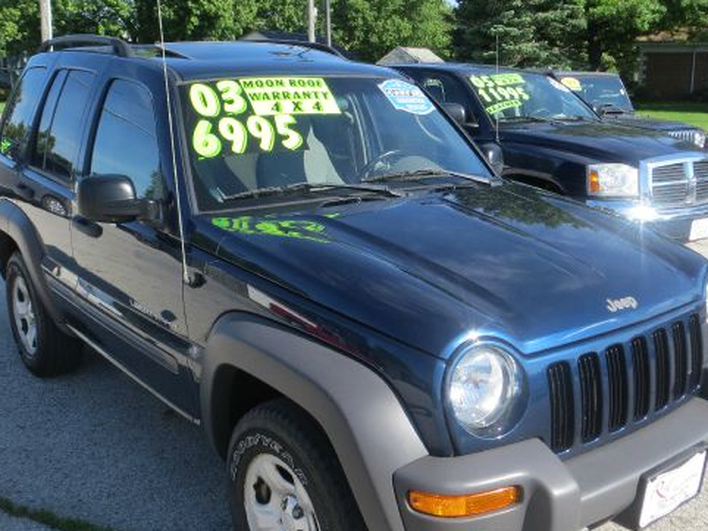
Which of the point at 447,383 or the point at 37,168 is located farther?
the point at 37,168

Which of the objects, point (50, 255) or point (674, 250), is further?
point (50, 255)

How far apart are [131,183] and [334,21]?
60.3 meters

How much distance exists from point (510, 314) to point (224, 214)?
4.11 ft

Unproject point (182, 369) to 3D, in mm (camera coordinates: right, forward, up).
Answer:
(-678, 3195, -415)

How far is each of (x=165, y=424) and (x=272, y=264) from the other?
1977mm

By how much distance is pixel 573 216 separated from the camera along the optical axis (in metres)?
3.30

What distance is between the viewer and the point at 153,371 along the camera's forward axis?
11.4 feet

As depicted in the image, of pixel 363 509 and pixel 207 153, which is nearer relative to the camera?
pixel 363 509

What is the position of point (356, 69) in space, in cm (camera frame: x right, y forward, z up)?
(1, 395, 96)

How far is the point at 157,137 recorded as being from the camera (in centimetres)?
330

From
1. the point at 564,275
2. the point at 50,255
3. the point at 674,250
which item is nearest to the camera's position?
the point at 564,275

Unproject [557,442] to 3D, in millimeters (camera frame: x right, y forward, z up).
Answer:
(613, 2363, -531)

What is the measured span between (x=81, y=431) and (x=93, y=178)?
5.73 feet

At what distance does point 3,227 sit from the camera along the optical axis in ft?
16.2

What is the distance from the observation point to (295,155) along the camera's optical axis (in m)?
3.39

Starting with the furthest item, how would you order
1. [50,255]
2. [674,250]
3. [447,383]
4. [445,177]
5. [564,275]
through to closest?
[50,255]
[445,177]
[674,250]
[564,275]
[447,383]

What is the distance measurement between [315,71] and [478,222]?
1.23 metres

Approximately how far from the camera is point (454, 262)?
2.65 metres

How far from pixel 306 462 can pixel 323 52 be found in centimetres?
276

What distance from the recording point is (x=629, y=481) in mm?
2336

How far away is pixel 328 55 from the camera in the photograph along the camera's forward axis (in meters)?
4.37

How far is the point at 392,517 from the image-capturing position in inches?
84.2
